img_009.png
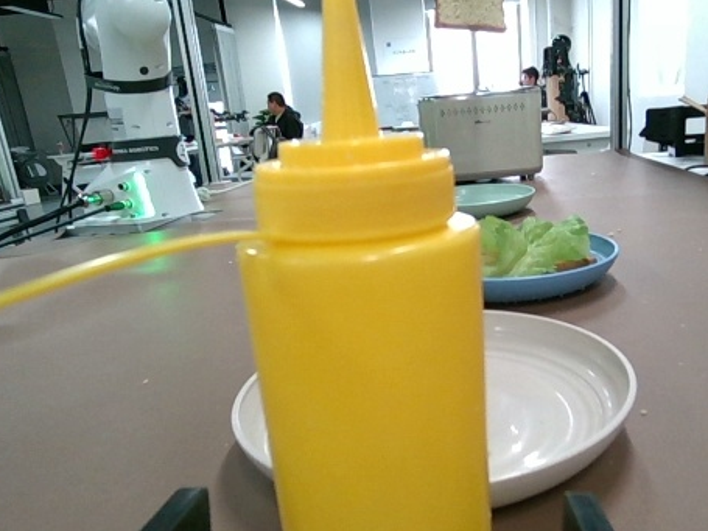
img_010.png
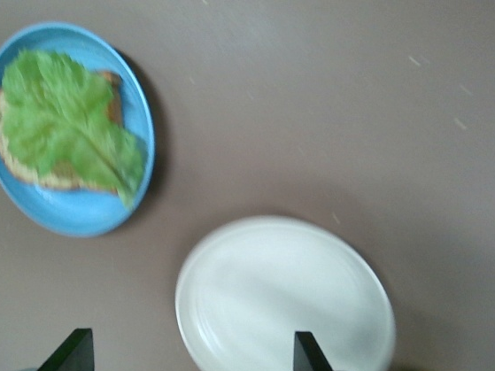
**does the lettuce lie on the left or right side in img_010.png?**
Left.

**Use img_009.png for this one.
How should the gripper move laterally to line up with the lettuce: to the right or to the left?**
Right.

